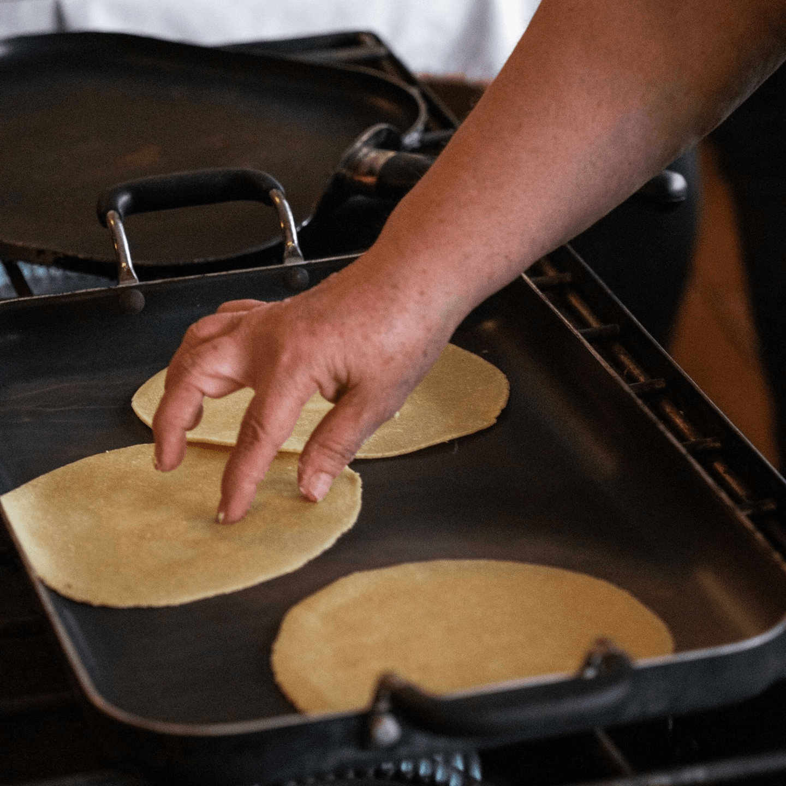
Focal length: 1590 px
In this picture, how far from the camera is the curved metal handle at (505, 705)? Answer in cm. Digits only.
54.3
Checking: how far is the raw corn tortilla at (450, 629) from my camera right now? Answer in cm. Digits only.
66.2
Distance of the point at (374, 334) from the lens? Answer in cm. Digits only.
67.5
